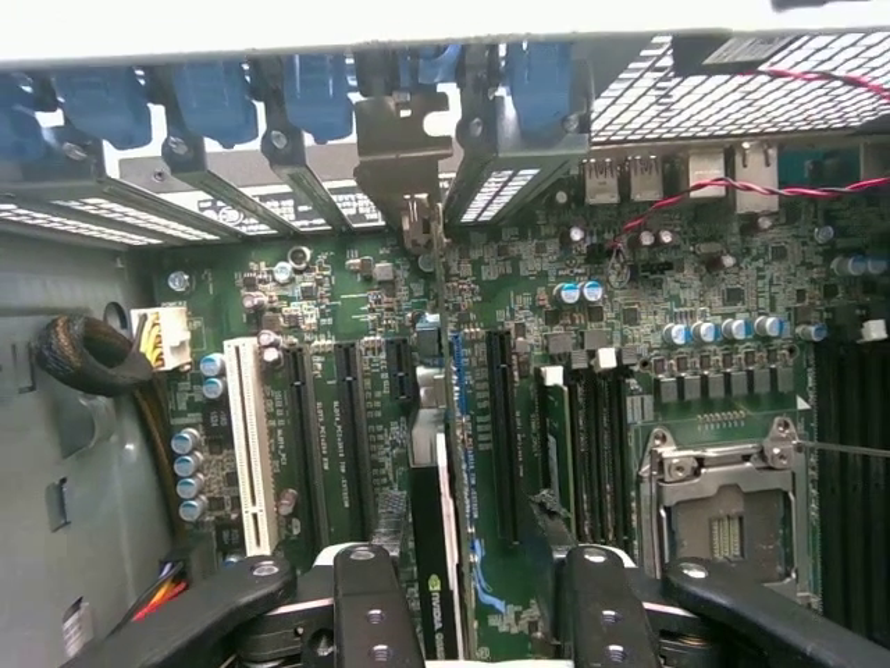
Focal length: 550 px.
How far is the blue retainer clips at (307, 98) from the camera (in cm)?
10.3
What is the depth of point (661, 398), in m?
0.228
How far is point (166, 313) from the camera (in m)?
0.201
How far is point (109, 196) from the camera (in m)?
0.123
